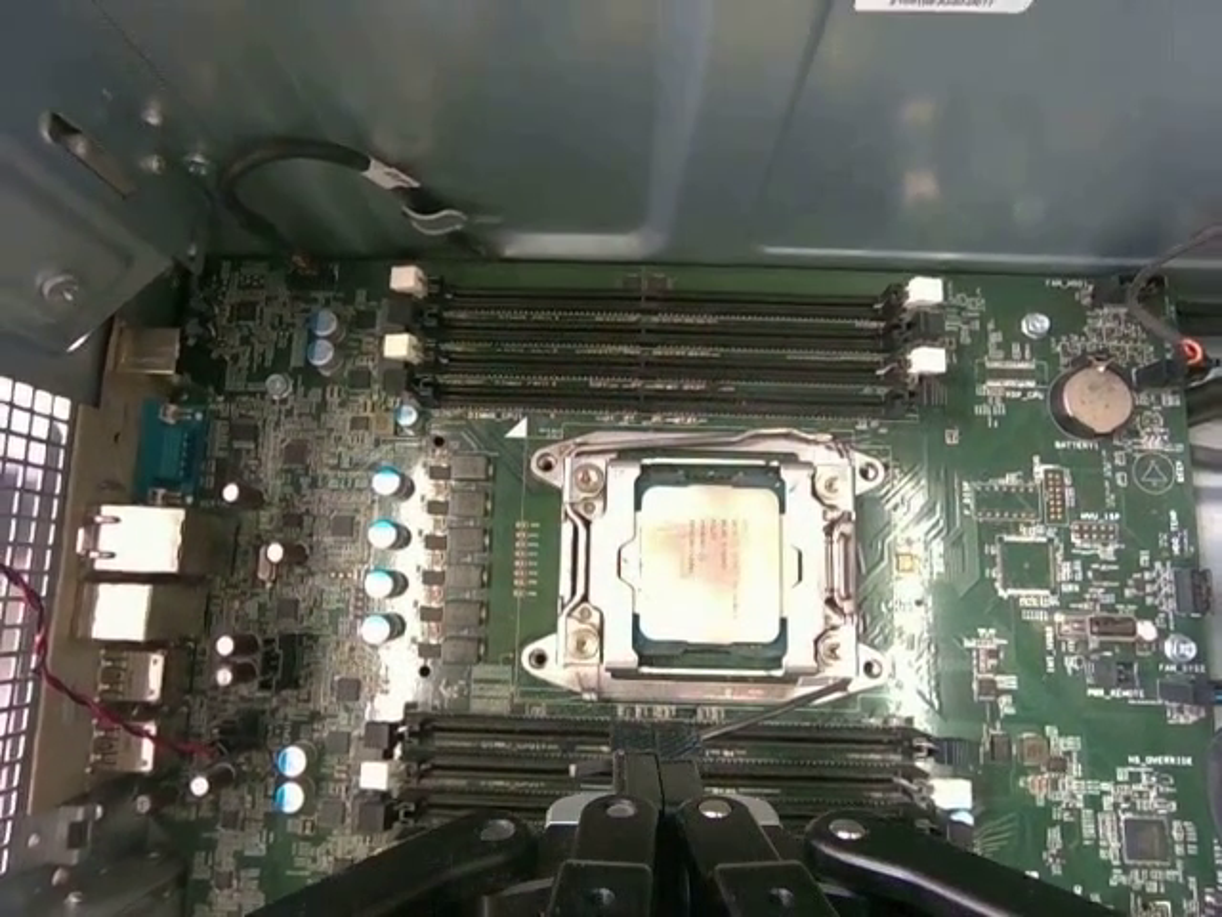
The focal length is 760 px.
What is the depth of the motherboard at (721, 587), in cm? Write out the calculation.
Actual span ≈ 28.8 cm
Opposite edges: (209, 589), (1207, 587)
Apparent span = √((1207 − 209)² + (589 − 587)²) = 998 px
Distance from the camera = focal length × actual span ÷ apparent span = 760 × 28.8 ÷ 998 = 21.9 cm
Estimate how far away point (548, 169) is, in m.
0.192
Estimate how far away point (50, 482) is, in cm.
18.4
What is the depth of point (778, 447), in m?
0.223
